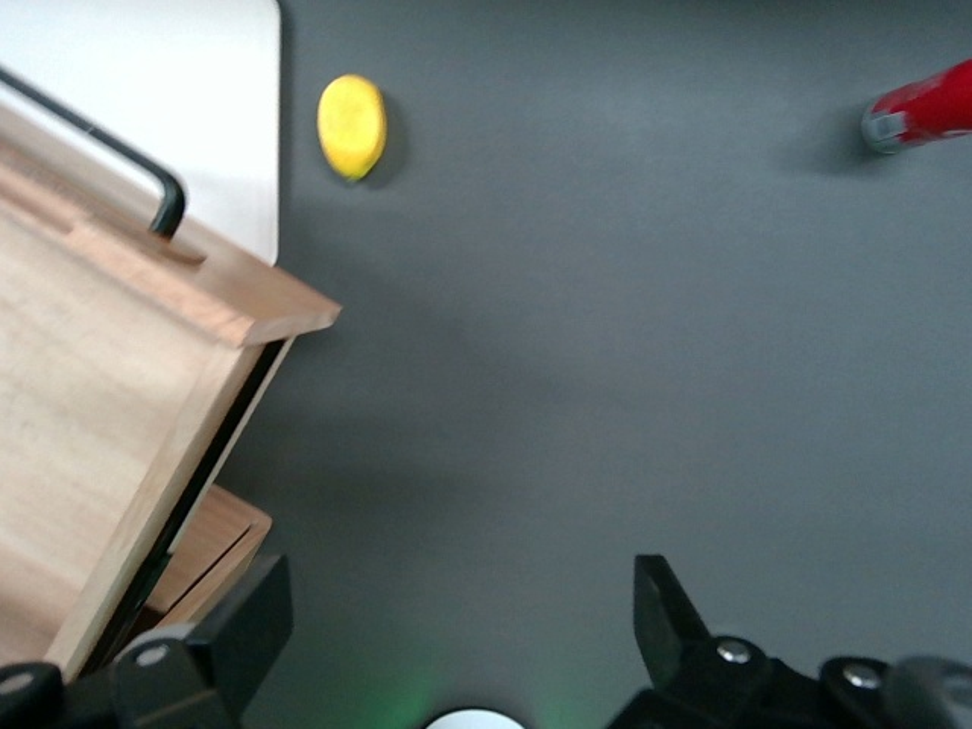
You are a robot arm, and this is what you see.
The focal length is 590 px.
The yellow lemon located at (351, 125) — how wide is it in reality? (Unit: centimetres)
6 centimetres
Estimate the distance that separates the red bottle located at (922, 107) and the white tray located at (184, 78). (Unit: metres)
0.62 metres
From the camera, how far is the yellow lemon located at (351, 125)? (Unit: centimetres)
50 centimetres
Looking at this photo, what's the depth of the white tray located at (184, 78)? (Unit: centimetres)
53 centimetres
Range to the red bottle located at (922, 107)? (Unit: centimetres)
45 centimetres
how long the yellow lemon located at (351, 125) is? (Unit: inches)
3 inches
